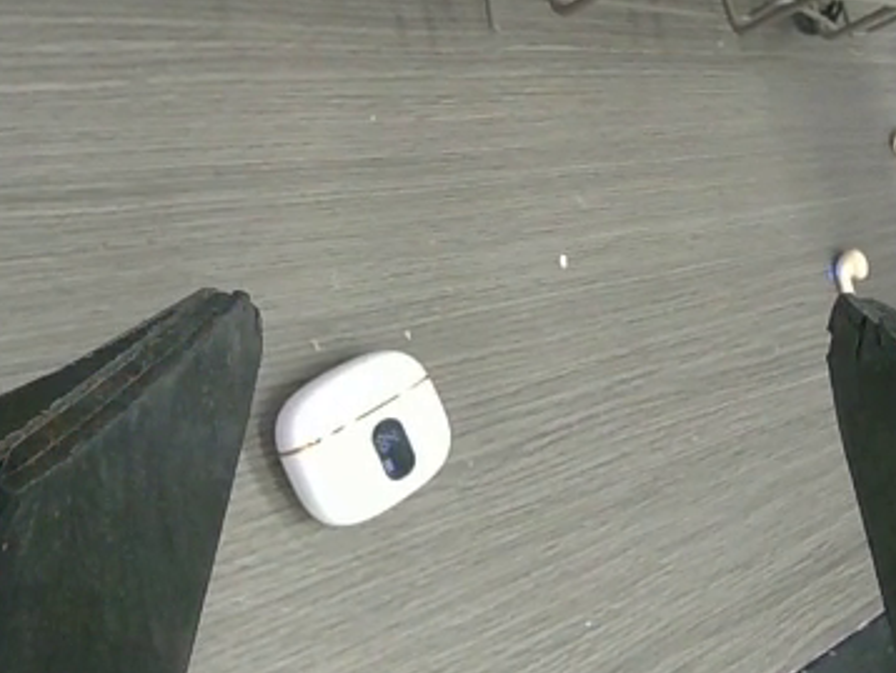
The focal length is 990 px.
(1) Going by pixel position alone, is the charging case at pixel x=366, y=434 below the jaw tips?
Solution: yes
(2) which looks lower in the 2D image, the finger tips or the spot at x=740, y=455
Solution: the spot at x=740, y=455
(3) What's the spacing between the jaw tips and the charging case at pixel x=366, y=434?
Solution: approx. 0.160 m
